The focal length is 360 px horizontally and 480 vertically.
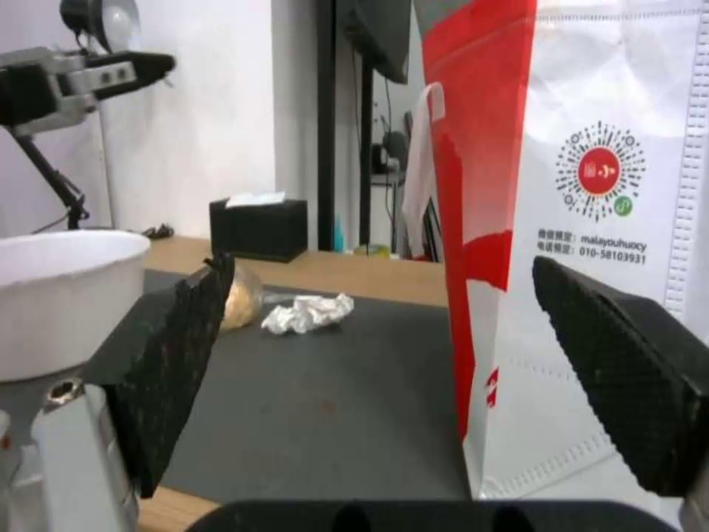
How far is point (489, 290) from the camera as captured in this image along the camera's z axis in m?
0.25

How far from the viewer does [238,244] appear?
87.5 centimetres

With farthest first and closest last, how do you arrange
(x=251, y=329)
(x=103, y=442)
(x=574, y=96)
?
(x=251, y=329), (x=574, y=96), (x=103, y=442)

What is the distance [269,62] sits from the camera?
91.3 cm

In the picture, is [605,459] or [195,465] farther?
[195,465]

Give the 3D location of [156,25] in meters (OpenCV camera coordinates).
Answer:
(-0.538, -0.492, 0.963)

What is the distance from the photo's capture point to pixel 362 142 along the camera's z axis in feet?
5.18

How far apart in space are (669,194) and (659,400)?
168 mm

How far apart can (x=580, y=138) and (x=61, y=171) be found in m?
1.38

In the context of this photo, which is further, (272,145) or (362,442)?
(272,145)

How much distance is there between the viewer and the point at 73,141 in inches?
42.38

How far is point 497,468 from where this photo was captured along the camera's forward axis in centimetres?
25.2

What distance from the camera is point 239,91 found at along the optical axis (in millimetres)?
948

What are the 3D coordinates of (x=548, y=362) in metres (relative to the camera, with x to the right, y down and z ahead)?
(0.124, 0.046, 0.230)

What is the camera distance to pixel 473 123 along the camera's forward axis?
251 mm

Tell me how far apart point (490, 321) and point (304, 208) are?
2.324ft

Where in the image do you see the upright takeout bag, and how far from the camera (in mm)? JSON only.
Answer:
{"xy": [591, 222], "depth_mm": 210}

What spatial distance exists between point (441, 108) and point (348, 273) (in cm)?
46.9
